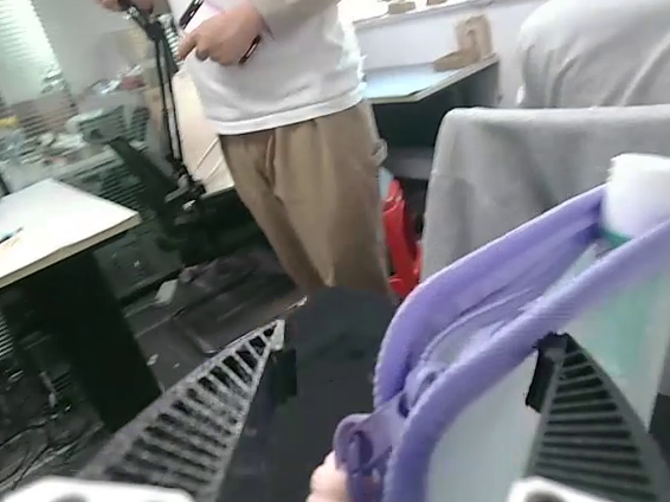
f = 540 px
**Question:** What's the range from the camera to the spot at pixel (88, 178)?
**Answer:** 274.6 cm

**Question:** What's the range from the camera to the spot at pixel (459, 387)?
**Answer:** 13.5 cm

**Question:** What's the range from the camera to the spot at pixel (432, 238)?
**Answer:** 79.6 cm

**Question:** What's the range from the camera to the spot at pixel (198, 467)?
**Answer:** 8.9 cm

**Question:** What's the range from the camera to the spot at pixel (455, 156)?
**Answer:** 73.2 cm

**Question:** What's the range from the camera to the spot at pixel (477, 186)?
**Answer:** 72.9 cm

